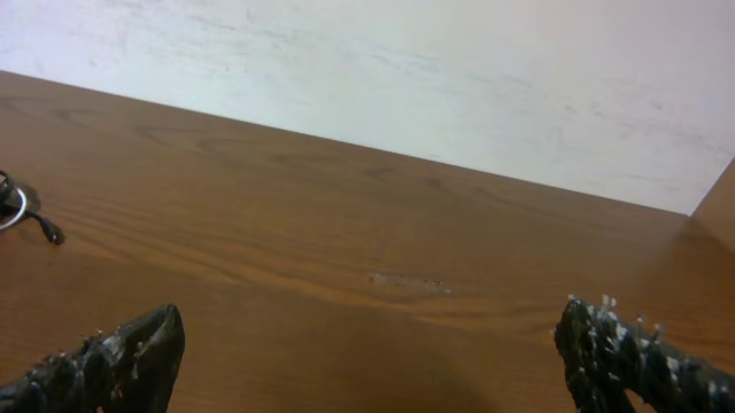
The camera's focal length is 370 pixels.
From the camera's viewpoint, the closer of point (369, 110) and point (195, 389) is point (195, 389).
For point (48, 20) versus point (128, 299), closer to the camera is point (128, 299).
Point (182, 211) has a depth from the camera of 38.4 cm.
The distance separating point (182, 211) and point (644, 220) is roughly 67.0 cm.
